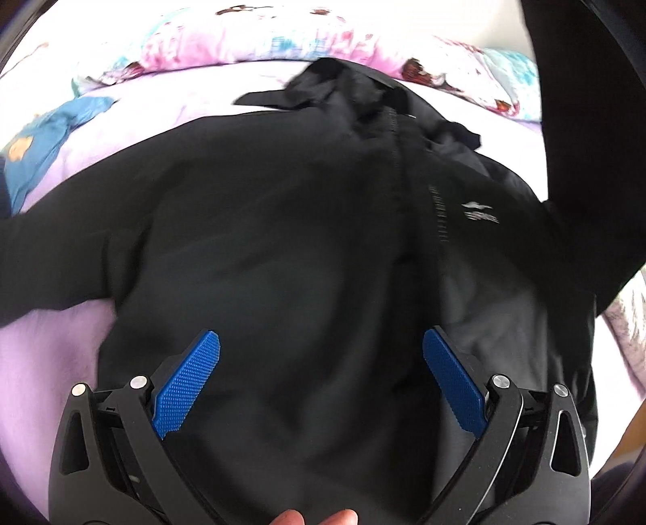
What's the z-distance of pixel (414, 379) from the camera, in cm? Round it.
16 cm
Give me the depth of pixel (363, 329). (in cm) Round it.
17 cm
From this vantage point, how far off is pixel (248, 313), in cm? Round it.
17 cm
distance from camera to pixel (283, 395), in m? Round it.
0.15 m
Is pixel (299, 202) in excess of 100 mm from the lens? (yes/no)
Yes
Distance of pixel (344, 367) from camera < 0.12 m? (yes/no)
No
